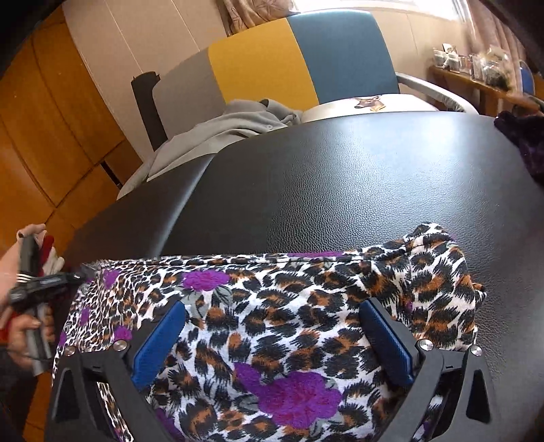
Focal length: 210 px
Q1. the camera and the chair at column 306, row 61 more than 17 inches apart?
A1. yes

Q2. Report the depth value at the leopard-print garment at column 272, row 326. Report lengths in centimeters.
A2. 10.7 centimeters

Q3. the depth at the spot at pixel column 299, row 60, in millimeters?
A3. 583 millimeters

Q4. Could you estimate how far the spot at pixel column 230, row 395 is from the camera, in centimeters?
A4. 8.6 centimeters

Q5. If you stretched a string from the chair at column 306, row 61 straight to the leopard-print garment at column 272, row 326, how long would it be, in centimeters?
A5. 88.5 centimeters

